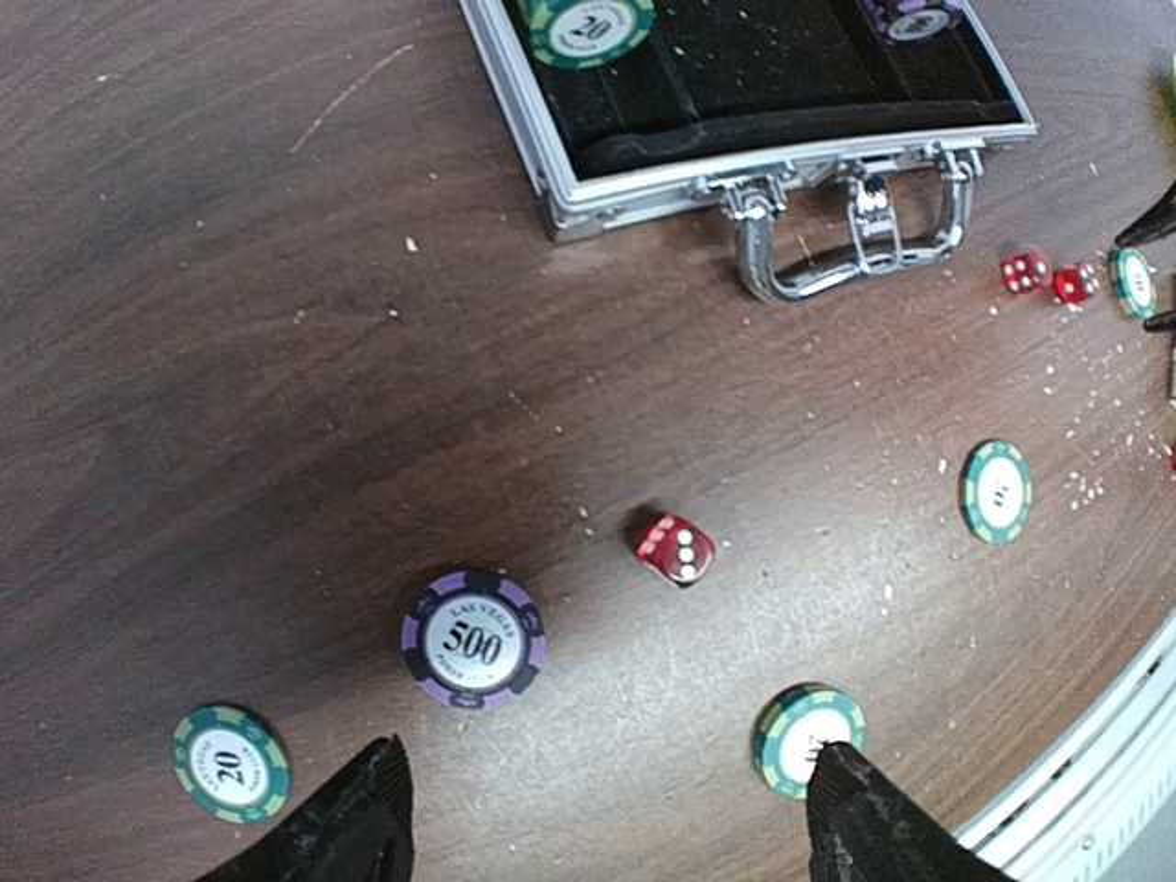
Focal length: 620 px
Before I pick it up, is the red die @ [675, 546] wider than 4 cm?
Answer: nope
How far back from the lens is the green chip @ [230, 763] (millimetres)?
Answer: Somewhere near 149 mm.
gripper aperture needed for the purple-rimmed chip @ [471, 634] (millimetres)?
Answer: It measures about 38 mm.
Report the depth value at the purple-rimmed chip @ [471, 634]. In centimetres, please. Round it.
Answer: 16 cm.
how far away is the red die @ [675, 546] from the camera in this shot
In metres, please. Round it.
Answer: The red die @ [675, 546] sits about 0.17 m away.
